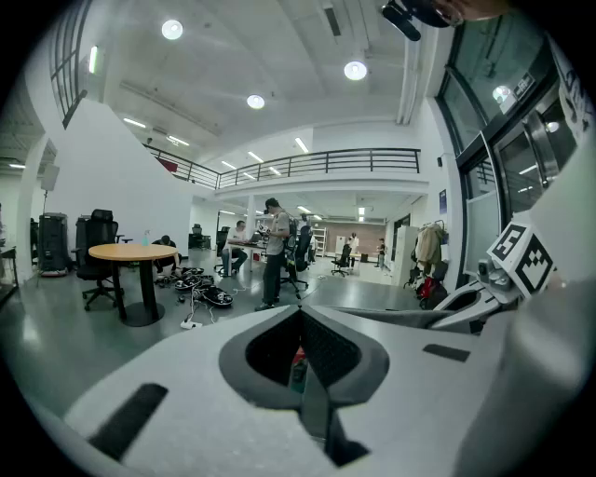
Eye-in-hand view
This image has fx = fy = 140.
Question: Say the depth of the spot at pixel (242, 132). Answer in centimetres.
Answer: 534.5 centimetres.

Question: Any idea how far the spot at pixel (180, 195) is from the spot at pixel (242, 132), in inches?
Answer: 161.3 inches.

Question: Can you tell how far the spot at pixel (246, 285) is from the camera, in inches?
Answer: 101.5 inches.

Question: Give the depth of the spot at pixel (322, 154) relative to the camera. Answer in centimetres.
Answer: 414.3 centimetres.

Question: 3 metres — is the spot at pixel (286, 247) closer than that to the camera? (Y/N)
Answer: Y.

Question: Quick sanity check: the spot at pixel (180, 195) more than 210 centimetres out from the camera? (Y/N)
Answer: Y.

